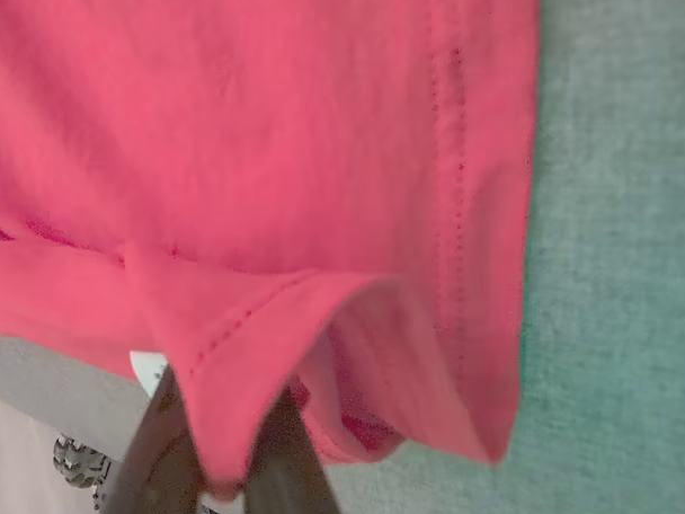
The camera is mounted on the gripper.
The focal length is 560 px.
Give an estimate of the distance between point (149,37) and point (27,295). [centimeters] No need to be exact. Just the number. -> 10
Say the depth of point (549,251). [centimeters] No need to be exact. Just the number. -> 11
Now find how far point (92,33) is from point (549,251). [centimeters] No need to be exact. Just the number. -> 12
